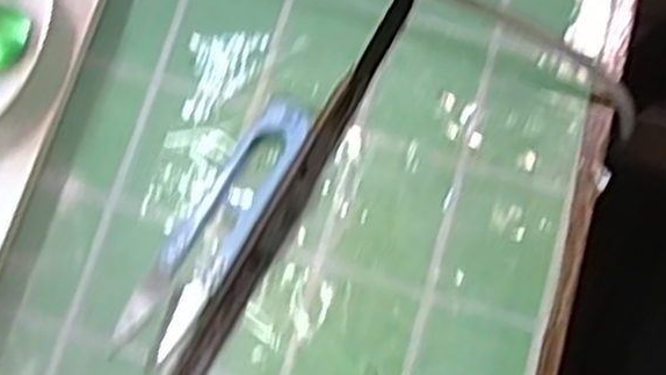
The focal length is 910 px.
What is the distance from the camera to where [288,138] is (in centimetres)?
32.0

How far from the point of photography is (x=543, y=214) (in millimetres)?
316

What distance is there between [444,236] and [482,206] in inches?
0.66

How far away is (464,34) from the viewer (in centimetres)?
33.4

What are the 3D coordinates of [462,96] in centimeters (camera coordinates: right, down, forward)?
(4.6, -3.3, 33.0)

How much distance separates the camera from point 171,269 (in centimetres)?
31.3

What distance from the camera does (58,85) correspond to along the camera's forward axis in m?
0.309

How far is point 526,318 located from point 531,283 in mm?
12

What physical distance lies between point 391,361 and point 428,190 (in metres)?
0.060

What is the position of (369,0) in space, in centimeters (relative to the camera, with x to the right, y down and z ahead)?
(1.3, -6.9, 33.9)

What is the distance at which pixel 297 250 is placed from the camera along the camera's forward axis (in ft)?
1.034

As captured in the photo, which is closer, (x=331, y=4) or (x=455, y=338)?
(x=455, y=338)

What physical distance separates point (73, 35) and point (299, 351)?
0.135m

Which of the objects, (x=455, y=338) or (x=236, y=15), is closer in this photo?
(x=455, y=338)

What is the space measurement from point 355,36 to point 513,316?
4.56 inches

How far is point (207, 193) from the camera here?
32.1 cm

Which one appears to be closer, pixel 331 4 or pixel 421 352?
pixel 421 352

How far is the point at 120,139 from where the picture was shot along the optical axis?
1.080 ft

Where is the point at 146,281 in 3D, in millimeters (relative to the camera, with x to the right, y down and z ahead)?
(-65, 33, 312)

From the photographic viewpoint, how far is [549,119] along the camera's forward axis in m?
0.325

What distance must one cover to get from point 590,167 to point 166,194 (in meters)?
0.148
